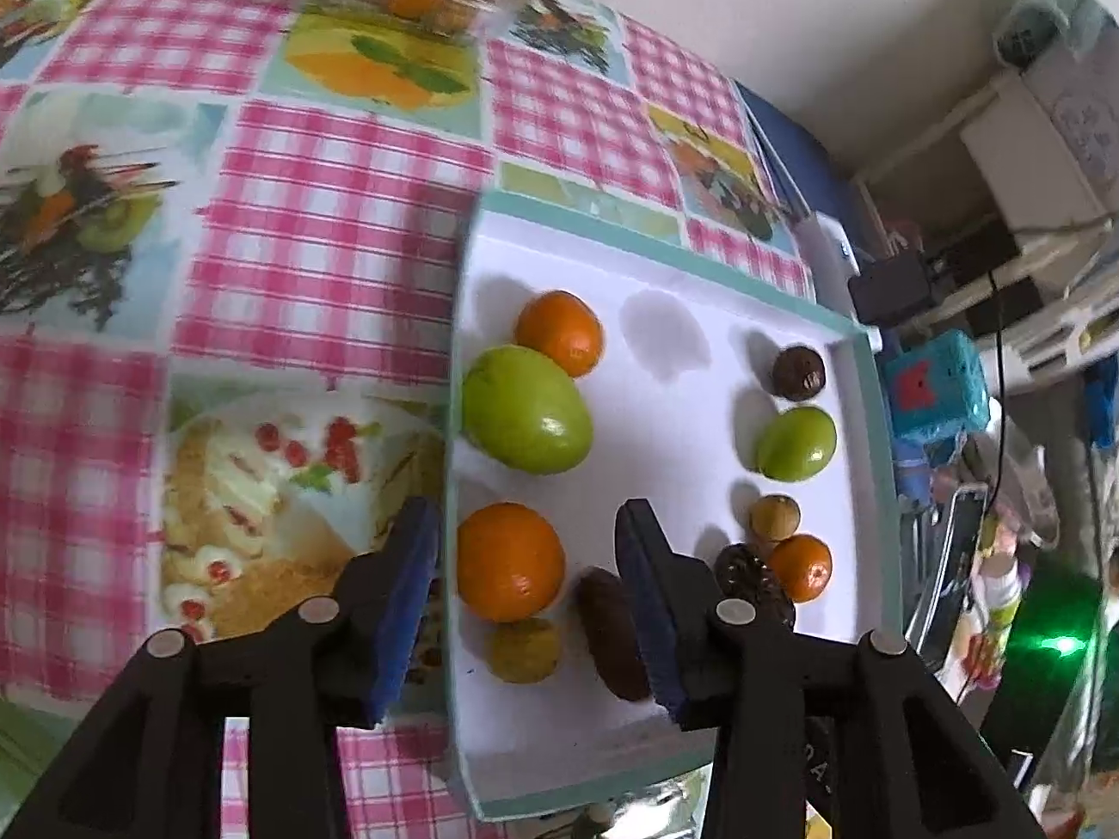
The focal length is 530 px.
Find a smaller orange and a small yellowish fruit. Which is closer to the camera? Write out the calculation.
Smaller orange: at (560, 334), depth ≈ 19.2 cm
Small yellowish fruit: at (525, 650), depth ≈ 15.6 cm
Comparison: 15.6 < 19.2
Closer: small yellowish fruit
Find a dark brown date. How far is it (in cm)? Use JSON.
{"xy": [611, 635], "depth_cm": 17.4}
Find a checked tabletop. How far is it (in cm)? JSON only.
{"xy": [306, 214], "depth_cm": 19.4}
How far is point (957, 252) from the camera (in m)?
0.647
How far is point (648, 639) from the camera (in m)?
0.084
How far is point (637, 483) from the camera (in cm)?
22.0
